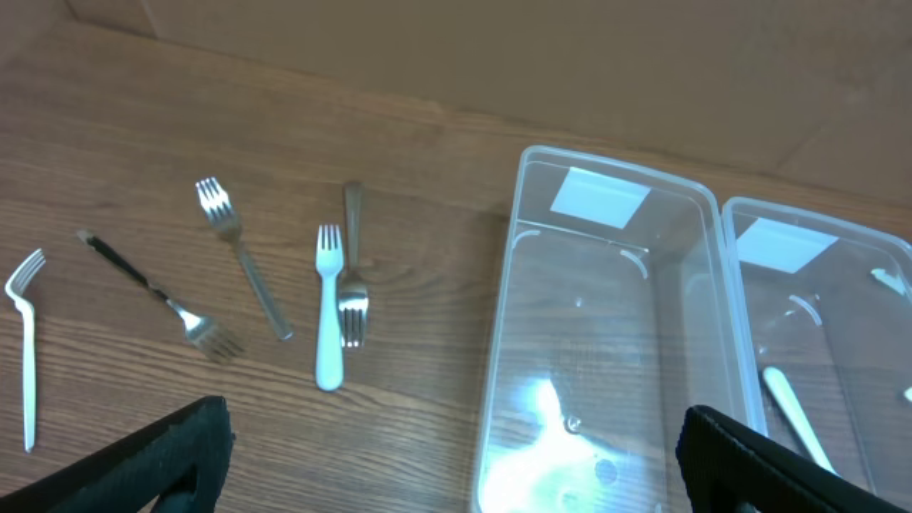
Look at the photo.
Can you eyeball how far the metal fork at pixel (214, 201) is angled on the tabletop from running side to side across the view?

~55 deg.

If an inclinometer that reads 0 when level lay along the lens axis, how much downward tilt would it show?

~56 deg.

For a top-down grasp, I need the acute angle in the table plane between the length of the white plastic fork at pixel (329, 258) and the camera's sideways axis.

~83 deg.

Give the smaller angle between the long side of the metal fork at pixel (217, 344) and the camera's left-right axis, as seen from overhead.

~36 deg.

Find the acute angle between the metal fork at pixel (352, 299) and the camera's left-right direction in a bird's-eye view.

~84 deg.

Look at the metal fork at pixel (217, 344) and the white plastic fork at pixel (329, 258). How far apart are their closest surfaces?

~6 centimeters.

